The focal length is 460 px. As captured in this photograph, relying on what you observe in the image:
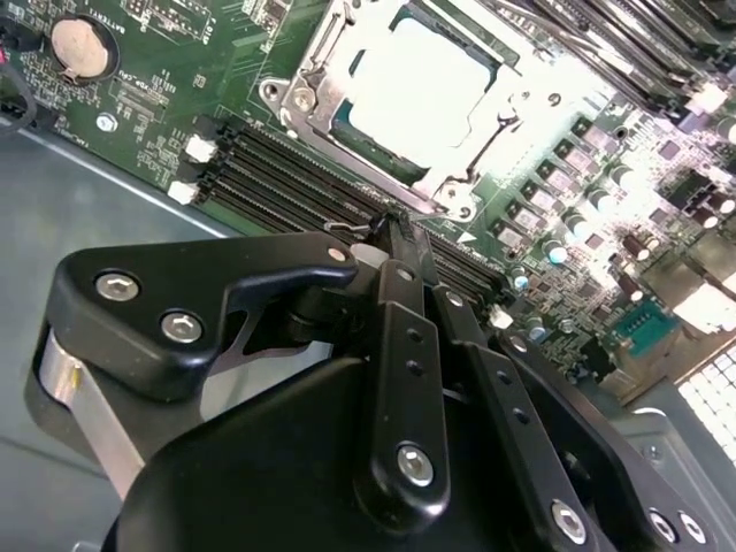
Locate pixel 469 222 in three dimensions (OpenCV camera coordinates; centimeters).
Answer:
(4.6, -2.2, 20.4)

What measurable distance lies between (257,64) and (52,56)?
0.079 m

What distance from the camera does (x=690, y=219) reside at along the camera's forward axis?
0.656ft

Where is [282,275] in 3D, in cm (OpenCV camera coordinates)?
(-1.8, 0.1, 9.9)

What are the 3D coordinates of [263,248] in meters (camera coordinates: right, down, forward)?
(-0.023, -0.005, 0.104)

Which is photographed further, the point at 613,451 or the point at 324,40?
the point at 324,40

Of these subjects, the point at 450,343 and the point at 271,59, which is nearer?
the point at 450,343

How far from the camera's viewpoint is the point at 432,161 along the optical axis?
183 millimetres

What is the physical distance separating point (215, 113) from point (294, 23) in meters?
0.047

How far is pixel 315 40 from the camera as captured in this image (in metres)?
0.163

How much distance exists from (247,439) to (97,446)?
2.8 cm

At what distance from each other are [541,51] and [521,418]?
0.456 ft

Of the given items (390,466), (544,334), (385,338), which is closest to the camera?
(390,466)

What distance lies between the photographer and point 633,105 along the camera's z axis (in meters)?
0.176

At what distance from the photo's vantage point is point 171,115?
7.22 inches

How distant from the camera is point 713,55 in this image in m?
0.157

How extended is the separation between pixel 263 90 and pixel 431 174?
0.074 m

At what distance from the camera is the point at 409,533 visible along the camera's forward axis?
6.1 centimetres

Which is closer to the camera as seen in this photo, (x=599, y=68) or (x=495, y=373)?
(x=495, y=373)

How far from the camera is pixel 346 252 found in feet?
0.392

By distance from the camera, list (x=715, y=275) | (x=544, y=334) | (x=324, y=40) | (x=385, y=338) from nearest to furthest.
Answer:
(x=385, y=338)
(x=324, y=40)
(x=715, y=275)
(x=544, y=334)

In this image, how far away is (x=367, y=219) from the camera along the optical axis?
20.2 centimetres

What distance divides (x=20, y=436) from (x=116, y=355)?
257mm
